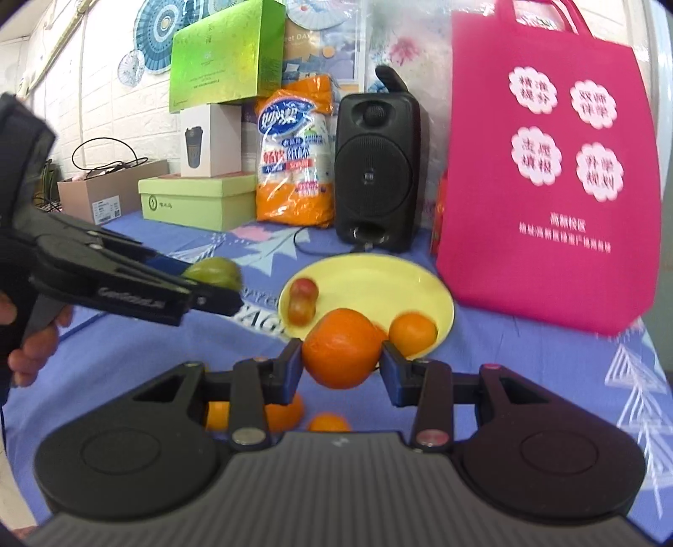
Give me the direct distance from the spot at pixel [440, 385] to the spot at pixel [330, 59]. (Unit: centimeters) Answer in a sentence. Between the spot at pixel [440, 385] and the spot at pixel [330, 59], the distance is 59.4cm.
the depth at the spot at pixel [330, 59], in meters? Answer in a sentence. The spot at pixel [330, 59] appears at a camera distance of 0.491m.
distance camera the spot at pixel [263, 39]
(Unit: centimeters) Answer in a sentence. The spot at pixel [263, 39] is at a depth of 44.1cm.
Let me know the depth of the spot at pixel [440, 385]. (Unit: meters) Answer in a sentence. The distance from the camera to the spot at pixel [440, 385] is 0.079m.
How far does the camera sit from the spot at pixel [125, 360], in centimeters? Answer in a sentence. The camera sees the spot at pixel [125, 360] at a depth of 25.6cm.
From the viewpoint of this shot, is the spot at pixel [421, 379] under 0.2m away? yes
